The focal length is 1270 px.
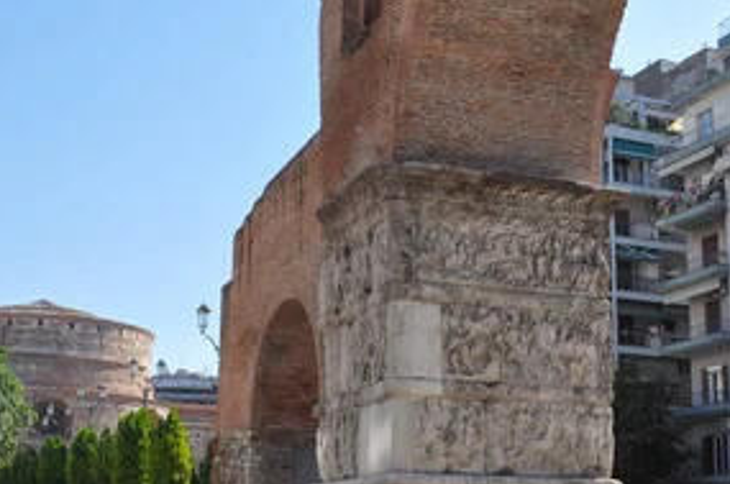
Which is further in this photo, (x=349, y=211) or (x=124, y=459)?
(x=124, y=459)

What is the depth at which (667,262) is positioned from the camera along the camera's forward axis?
128ft

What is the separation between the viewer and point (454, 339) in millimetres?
11415

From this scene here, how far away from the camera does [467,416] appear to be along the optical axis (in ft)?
36.8

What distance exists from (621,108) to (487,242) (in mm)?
30497

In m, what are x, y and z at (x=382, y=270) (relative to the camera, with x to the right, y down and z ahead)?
(0.16, 0.26, 11.57)

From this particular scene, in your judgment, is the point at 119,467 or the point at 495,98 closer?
the point at 495,98

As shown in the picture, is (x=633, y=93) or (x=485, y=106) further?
(x=633, y=93)

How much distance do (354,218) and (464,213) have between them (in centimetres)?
119

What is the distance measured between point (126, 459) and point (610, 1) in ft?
85.4

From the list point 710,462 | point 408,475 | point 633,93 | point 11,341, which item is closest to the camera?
point 408,475

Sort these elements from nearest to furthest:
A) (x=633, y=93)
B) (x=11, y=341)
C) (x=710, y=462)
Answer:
(x=710, y=462)
(x=633, y=93)
(x=11, y=341)

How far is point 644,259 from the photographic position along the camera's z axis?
1524 inches

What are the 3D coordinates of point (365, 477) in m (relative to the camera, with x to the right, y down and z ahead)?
(0.00, 2.11, 11.29)

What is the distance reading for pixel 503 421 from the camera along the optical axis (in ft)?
37.3

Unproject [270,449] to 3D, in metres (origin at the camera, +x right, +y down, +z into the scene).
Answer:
(-1.27, 2.79, 17.02)

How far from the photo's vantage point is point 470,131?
473 inches

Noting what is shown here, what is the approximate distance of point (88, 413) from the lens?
60502 millimetres

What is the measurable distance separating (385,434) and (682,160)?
26129 millimetres

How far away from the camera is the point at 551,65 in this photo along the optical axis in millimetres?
11934

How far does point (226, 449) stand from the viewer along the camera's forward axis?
698 inches

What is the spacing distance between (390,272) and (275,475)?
649 cm

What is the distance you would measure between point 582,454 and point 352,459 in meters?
2.14
